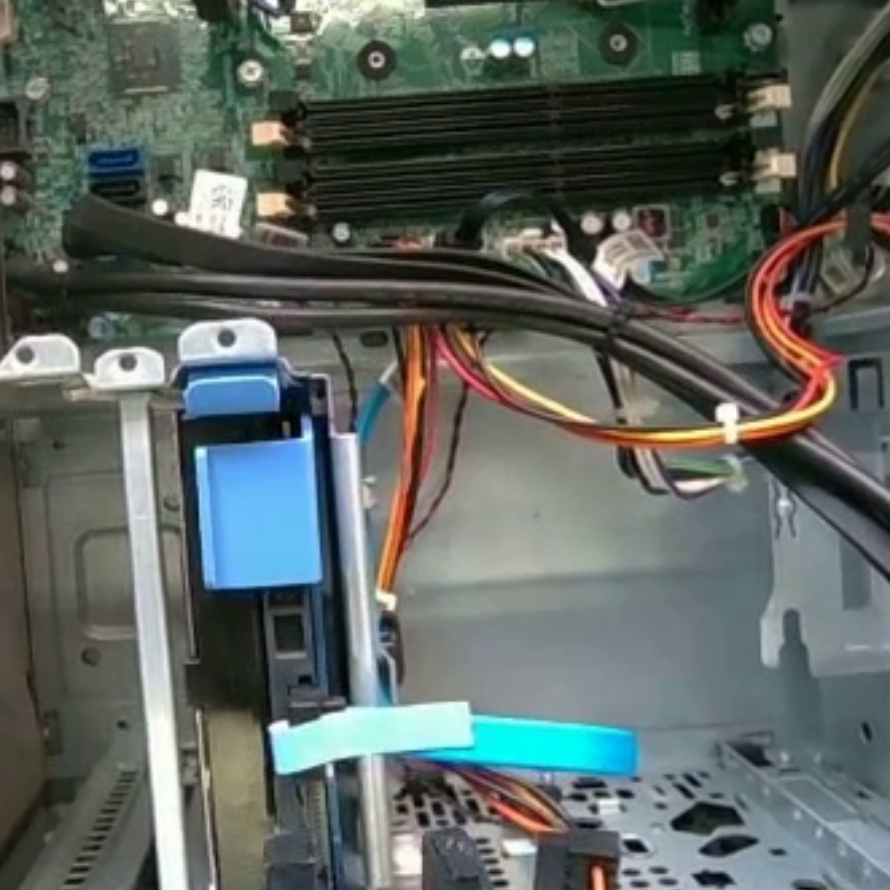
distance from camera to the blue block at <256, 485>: 19.2cm
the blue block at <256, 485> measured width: 2.1cm
